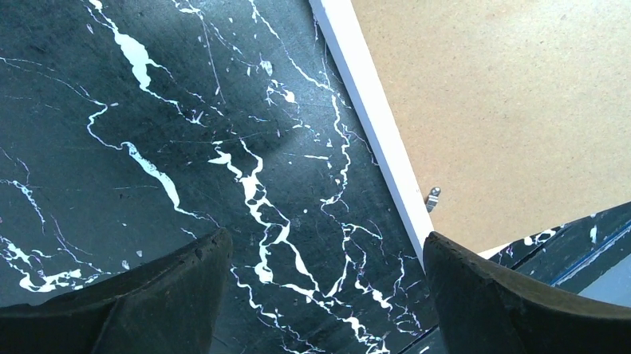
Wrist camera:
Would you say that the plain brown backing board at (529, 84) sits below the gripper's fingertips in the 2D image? no
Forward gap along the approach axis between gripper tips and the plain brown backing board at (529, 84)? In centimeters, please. about 15.3 cm
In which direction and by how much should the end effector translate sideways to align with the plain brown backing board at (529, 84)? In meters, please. right 0.155 m
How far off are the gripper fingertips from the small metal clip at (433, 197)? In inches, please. about 5.9 in
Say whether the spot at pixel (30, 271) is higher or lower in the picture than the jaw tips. lower
